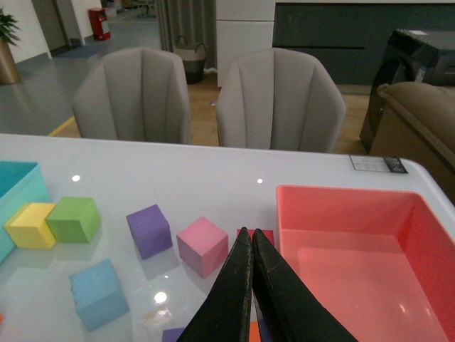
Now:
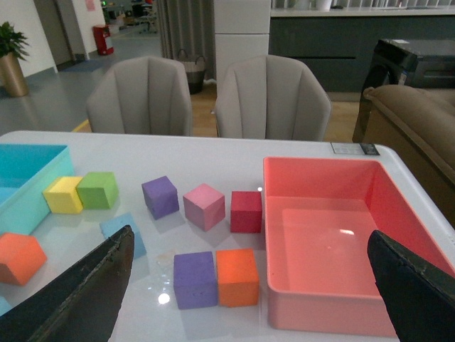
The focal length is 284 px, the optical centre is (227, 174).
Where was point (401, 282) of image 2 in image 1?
on the gripper
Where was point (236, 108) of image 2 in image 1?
[240, 109]
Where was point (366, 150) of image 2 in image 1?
[391, 166]
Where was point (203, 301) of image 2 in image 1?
out of view
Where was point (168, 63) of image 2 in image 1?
[164, 55]
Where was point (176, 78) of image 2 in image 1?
[173, 73]
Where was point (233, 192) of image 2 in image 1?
[239, 230]
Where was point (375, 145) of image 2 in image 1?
[401, 160]
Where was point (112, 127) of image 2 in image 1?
[102, 127]
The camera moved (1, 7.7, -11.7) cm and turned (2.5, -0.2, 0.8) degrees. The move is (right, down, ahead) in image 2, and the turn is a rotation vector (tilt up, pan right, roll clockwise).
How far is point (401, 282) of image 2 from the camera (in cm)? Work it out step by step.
Same point in image 1: it moves with the camera, so can't triangulate
Estimated depth ≈ 8.2 cm
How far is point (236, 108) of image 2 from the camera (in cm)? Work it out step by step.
Same point in image 1: (240, 109)
Lens distortion: small
Corrected for the turn = (240, 109) rotated by (-2.5, 0.2, -0.8) degrees = (240, 122)
Parallax in y = 122 - 108 = 14 px
Pixels from centre = 122 - 174 = -52 px
Depth = (focal length · move down - pixels from centre · move ahead) / parallax = (284 · 7.7 - (-52) · (-11.7)) / 14 = (2186.8 - 608.4) / 14 = 1578.4 / 14 = 112.7 cm
